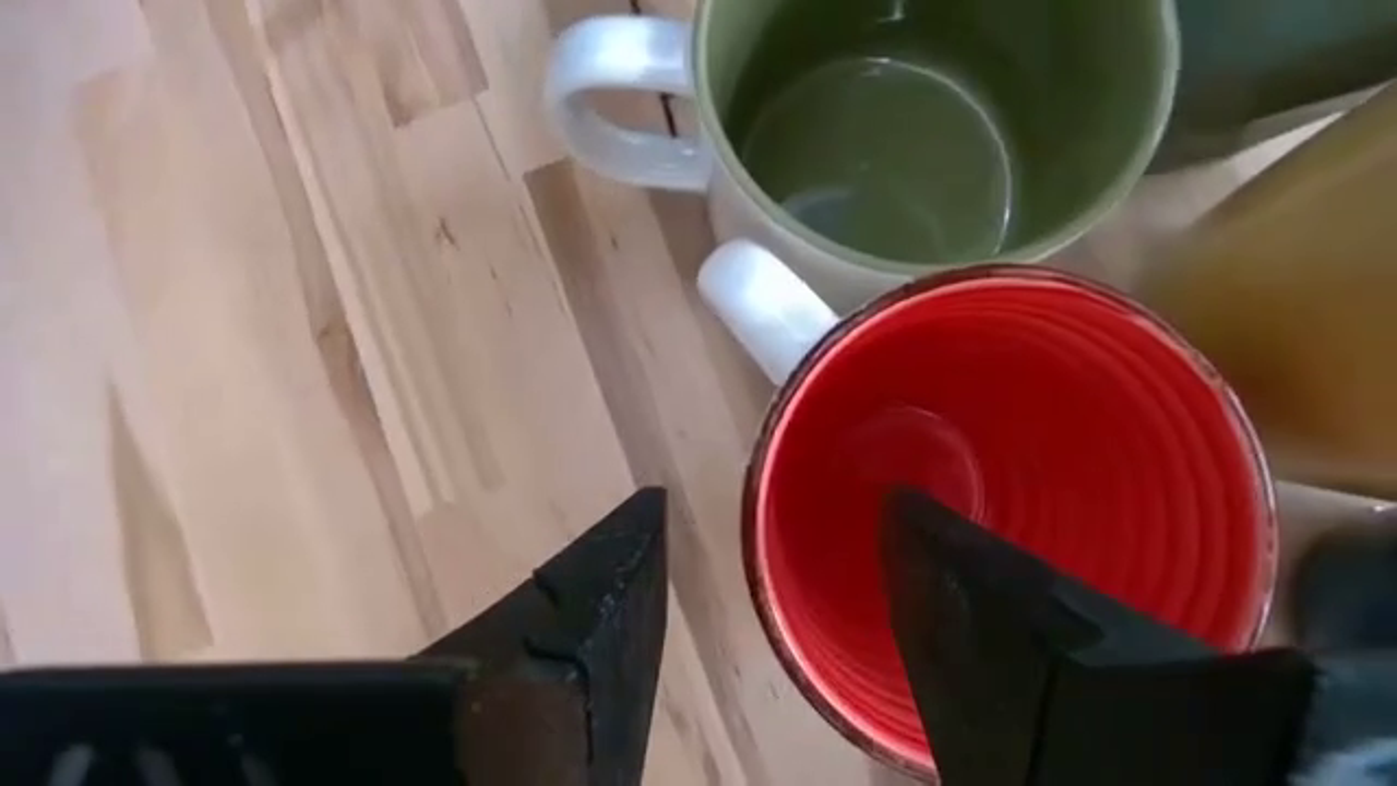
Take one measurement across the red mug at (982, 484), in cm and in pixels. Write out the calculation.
Actual size ≈ 8.6 cm
Edge pixels: (742, 523), (1257, 440)
Size in pixels = sqrt((1257 - 742)^2 + (523 - 440)^2) = 522 px
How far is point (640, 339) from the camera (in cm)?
27.7
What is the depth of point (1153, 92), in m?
0.135
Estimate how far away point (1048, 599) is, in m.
0.069
